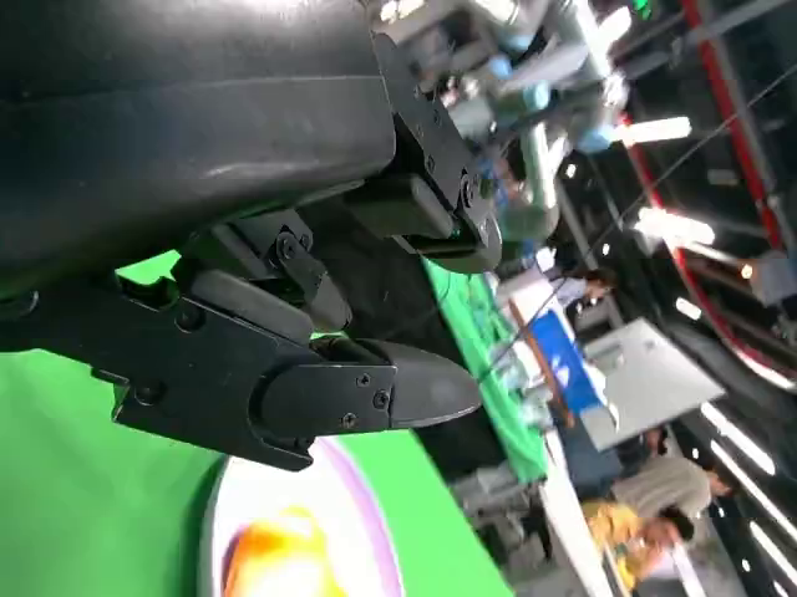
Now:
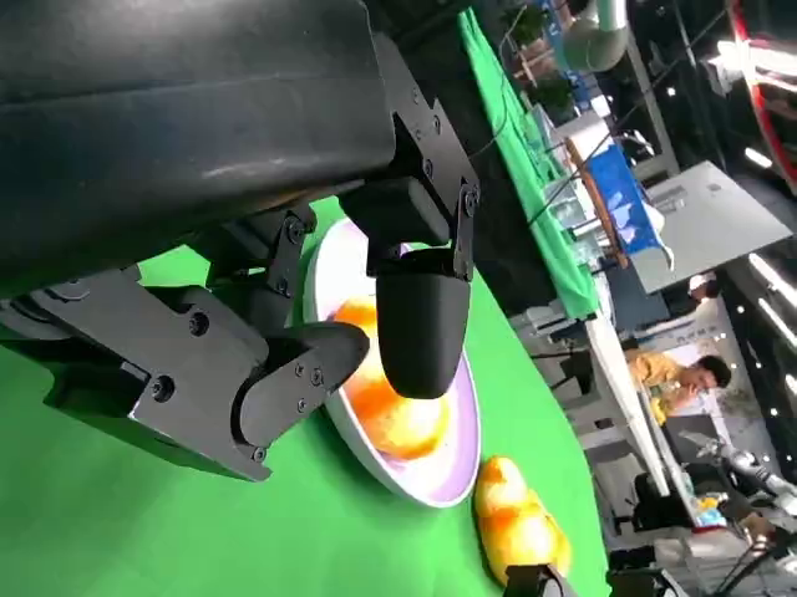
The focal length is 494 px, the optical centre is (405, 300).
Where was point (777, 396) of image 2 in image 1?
[745, 546]
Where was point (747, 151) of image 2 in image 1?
[679, 302]
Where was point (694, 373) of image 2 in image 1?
[657, 526]
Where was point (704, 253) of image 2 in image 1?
[646, 409]
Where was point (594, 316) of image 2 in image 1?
[545, 478]
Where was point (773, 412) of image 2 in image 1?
[746, 565]
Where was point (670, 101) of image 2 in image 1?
[606, 257]
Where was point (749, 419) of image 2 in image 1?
[722, 575]
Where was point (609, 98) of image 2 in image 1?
[553, 250]
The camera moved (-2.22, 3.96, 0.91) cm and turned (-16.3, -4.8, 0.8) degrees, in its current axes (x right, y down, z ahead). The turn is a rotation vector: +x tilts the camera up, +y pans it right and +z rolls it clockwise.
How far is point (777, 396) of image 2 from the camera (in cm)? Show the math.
Same point in image 1: (745, 546)
Lens distortion: small
With the camera's turn undone = (745, 546) rotated by (16.3, 4.8, -0.8) degrees = (776, 393)
Disparity in y = 393 - 396 = -3 px, too small to triangulate
Depth by eye: about 541.5 cm
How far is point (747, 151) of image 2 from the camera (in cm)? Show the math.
Same point in image 1: (679, 302)
Lens distortion: small
With the camera's turn undone = (679, 302) rotated by (16.3, 4.8, -0.8) degrees = (749, 149)
Disparity in x = 749 - 747 = 2 px, too small to triangulate
Depth by eye: about 550.2 cm
